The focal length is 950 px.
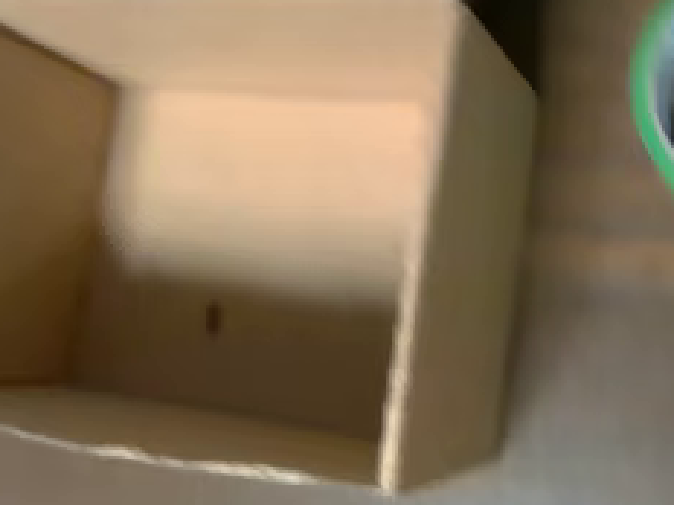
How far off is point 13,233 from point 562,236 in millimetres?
209

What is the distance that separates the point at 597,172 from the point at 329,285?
0.110 meters

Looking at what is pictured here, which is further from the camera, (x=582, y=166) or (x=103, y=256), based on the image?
(x=103, y=256)

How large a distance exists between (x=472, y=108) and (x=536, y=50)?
0.289 feet

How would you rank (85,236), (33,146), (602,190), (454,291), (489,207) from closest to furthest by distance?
(454,291), (489,207), (602,190), (33,146), (85,236)

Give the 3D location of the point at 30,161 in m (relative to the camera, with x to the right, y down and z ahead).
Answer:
(-0.118, -0.036, 0.380)

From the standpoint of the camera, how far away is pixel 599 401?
0.318 m

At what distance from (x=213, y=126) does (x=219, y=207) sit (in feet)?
0.115

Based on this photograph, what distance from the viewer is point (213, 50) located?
34.2cm

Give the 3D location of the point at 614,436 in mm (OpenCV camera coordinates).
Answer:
(95, 63, 315)

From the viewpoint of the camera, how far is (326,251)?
36.8 cm

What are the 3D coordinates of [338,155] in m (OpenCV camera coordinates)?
(0.002, -0.038, 0.371)

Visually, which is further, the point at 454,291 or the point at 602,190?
the point at 602,190

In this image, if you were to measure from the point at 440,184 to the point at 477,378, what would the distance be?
8.1 cm

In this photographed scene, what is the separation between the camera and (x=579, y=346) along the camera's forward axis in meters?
0.323

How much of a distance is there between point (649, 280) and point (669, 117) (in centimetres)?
5.6

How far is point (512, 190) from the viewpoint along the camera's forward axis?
31.9 cm

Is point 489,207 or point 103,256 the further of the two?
point 103,256

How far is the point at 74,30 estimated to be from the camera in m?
0.347

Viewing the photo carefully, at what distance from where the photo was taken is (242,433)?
0.327m

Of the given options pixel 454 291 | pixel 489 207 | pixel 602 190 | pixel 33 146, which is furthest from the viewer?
pixel 33 146

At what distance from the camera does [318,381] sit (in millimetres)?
364

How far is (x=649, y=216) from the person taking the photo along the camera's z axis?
318 mm
